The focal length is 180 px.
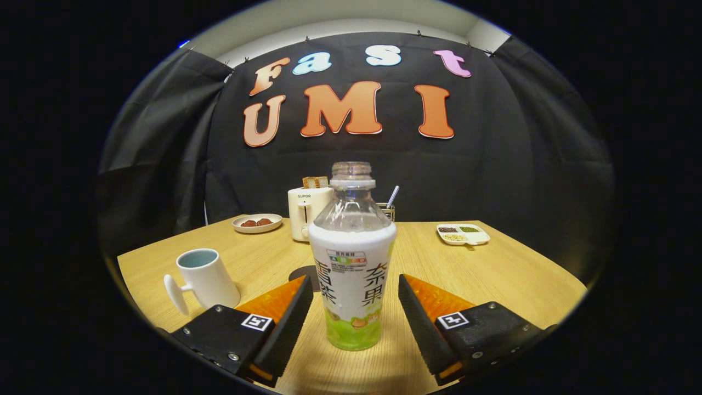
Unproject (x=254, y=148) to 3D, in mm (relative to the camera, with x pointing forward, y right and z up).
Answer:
(753, -499, 321)

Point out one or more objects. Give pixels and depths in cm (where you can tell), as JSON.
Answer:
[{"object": "wooden table", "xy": [494, 275], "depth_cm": 26.2}, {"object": "straw", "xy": [395, 192]}, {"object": "uncapped clear bottle", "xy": [351, 258]}, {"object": "divided dish", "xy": [463, 233], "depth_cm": 47.8}, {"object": "dark round coaster", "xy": [304, 272]}, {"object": "small plate", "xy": [257, 222]}]

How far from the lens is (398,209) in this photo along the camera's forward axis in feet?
2.354

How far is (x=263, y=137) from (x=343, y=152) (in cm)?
42.0

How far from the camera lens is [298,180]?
754 mm

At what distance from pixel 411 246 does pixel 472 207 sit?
421 millimetres

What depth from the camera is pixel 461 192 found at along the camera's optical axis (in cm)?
65.4

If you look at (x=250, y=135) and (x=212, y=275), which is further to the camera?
(x=250, y=135)

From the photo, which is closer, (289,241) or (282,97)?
(289,241)

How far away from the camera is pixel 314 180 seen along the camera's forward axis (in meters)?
0.518

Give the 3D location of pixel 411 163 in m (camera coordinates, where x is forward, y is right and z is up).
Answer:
(0.661, 0.222, 0.183)

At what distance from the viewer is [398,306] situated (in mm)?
226

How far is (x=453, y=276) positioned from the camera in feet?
0.962

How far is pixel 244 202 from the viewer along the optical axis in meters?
0.840

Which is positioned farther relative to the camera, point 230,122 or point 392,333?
point 230,122

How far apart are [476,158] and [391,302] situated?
703mm

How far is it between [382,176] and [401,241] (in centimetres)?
31.2

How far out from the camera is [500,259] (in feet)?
1.050
